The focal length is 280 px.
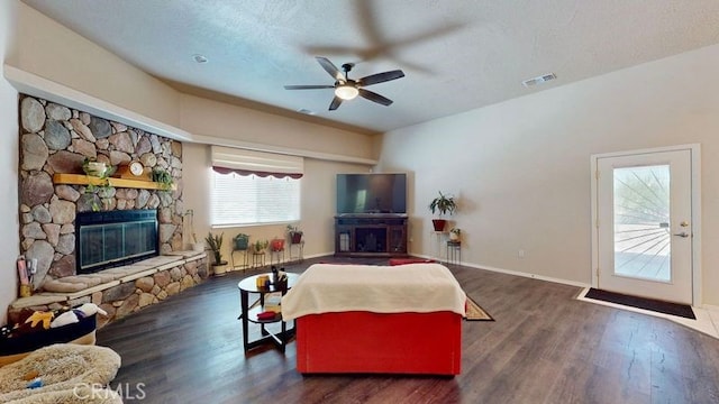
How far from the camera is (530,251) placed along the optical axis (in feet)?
16.1

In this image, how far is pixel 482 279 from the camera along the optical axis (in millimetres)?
4758

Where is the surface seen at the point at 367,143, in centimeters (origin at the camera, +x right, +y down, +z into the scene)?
(23, -162, 779)

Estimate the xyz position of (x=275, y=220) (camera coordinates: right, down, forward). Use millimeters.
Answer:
(-1800, 399, 6098)

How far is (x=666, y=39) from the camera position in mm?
3229

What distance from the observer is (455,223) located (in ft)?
19.6

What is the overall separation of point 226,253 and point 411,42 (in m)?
4.67

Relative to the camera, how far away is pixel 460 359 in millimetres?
2135

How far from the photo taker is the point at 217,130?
17.1 feet

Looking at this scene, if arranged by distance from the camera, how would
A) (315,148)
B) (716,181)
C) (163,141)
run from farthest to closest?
(315,148) > (163,141) > (716,181)

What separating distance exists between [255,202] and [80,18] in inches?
141

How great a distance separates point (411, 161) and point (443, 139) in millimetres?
956

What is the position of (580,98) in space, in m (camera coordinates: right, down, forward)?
(3.39, -1.59, 4.35)

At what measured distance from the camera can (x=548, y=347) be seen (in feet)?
8.51

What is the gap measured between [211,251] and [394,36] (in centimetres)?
455

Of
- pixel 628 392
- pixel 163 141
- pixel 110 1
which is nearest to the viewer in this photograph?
pixel 628 392

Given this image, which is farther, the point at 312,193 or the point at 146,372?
the point at 312,193

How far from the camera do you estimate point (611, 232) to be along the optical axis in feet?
13.5

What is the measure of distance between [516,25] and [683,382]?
11.0 feet

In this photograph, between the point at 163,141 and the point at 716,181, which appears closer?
the point at 716,181

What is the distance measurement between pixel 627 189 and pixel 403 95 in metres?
3.55

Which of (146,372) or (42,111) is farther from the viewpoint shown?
(42,111)

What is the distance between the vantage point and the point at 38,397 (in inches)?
60.9
